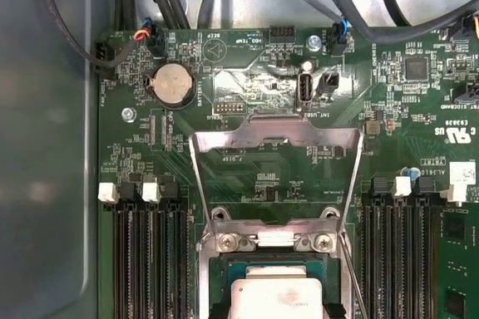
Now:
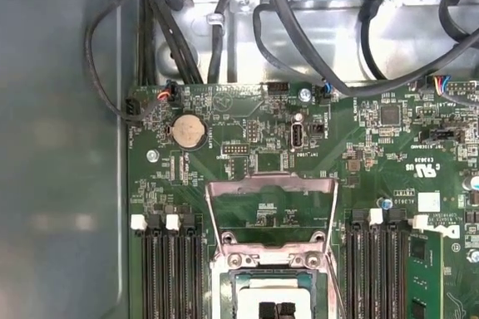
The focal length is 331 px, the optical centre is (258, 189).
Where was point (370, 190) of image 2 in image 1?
[392, 158]
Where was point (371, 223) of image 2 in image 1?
[396, 195]
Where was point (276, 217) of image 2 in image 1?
[278, 190]
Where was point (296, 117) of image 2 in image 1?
[304, 66]
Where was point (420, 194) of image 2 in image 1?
[452, 164]
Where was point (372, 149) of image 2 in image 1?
[395, 109]
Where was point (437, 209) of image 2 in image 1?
[473, 182]
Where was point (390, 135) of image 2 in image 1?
[416, 93]
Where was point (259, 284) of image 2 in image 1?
[257, 272]
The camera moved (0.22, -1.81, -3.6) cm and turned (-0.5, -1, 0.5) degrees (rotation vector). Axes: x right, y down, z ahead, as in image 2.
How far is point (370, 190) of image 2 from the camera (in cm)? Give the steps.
Match in image 1: (392, 158)
Lens distortion: small
Without the rotation = (392, 158) rotated by (0.5, 1, -0.5) degrees = (399, 154)
Parallax in y = 154 - 190 = -36 px
Pixels from centre = 154 - 189 = -35 px
Depth = (focal length * move down - pixels from centre * move ahead) / parallax = (331 * (-1.81) - (-35) * (-3.6)) / (-36) = (-599.11 - 126) / (-36) = -725.11 / (-36) = 20.1 cm
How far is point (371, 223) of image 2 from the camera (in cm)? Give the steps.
Match in image 1: (396, 195)
Lens distortion: small
Without the rotation = (396, 195) rotated by (0.5, 1, -0.5) degrees = (403, 191)
Parallax in x = 403 - 371 = 32 px
Pixels from centre = 403 - 258 = 145 px
Depth = (focal length * move right - pixels from centre * move ahead) / parallax = (331 * 0.22 - 145 * (-3.6)) / 32 = (72.82 - (-522)) / 32 = 594.82 / 32 = 18.6 cm
